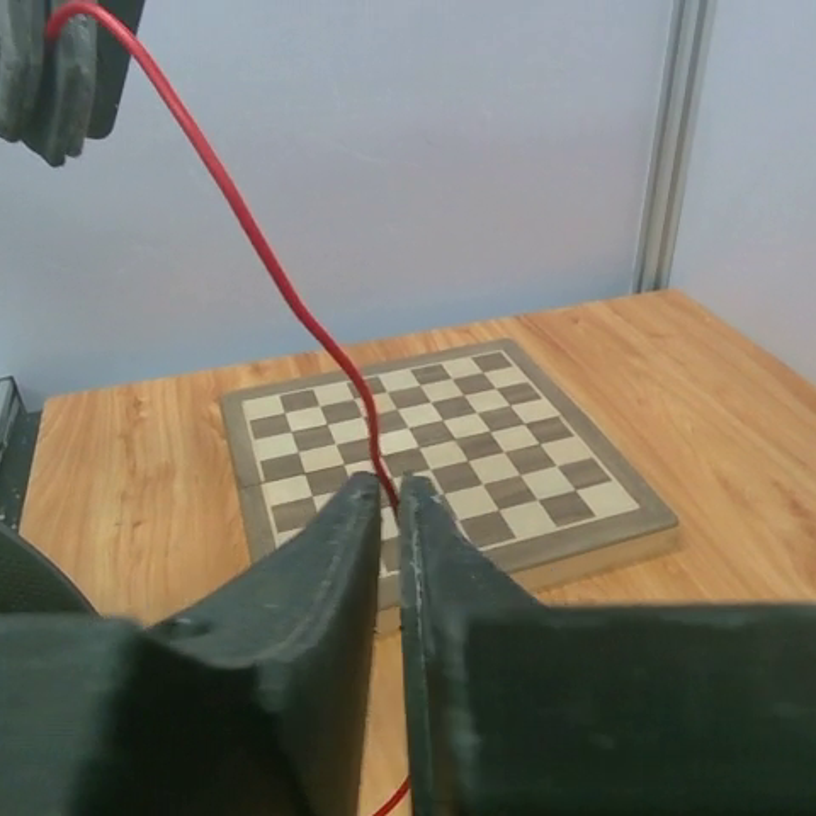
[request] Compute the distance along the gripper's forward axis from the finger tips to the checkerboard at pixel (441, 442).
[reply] 27.2 centimetres
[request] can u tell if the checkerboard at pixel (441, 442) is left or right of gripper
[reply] right
